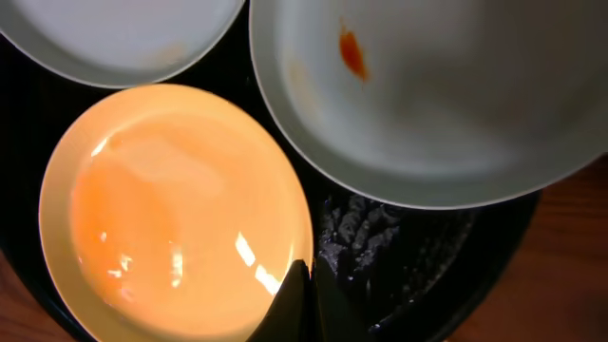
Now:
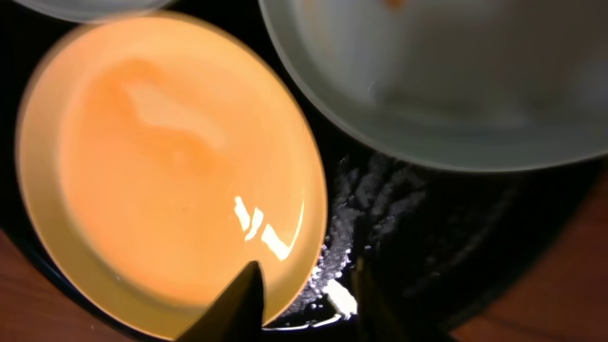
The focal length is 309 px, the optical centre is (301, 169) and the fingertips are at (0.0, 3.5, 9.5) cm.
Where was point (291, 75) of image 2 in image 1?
[282, 133]
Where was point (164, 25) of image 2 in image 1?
[171, 90]
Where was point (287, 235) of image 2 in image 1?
[278, 272]
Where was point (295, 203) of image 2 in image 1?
[285, 242]
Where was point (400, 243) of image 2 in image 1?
[380, 274]
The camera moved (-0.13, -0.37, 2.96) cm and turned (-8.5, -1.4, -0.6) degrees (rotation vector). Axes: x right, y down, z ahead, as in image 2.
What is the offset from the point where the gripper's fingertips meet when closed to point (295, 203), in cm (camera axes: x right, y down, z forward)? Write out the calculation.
In image 1: (285, 242)
Lens distortion: small, but there's too little parallax to triangulate reliably
Estimated depth ≈ 16.7 cm
Right of the camera = (x - centre x) * depth / focal length = (295 - 301) * 16.7 / 309 = -0.3 cm
Down from the camera = (y - centre y) * depth / focal length = (203 - 169) * 16.7 / 309 = 1.8 cm
Offset = (right, down, depth) - fingertips = (-0.3, 1.8, 16.7) - (0.0, 3.5, 9.5) = (-0.3, -1.7, 7.2) cm
Would closing now pinch that exact spot? no
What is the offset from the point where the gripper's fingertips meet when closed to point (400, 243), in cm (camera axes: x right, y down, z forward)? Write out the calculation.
In image 1: (380, 274)
Lens distortion: small
Without the rotation = (380, 274) rotated by (8.5, 1.4, 0.6) degrees = (384, 226)
Parallax in y = 226 - 243 = -17 px
Pixels from centre = 226 - 169 = 57 px
Depth = (focal length * move down - pixels from centre * move ahead) / parallax = (309 * (-0.37) - 57 * 2.96) / (-17) = (-114.33 - 168.72) / (-17) = -283.05 / (-17) = 16.7 cm
Right of the camera = (x - centre x) * depth / focal length = (400 - 301) * 16.7 / 309 = 5.4 cm
Down from the camera = (y - centre y) * depth / focal length = (243 - 169) * 16.7 / 309 = 4.0 cm
Offset = (right, down, depth) - fingertips = (5.4, 4.0, 16.7) - (0.0, 3.5, 9.5) = (5.4, 0.5, 7.2) cm
Would closing now pinch that exact spot? no
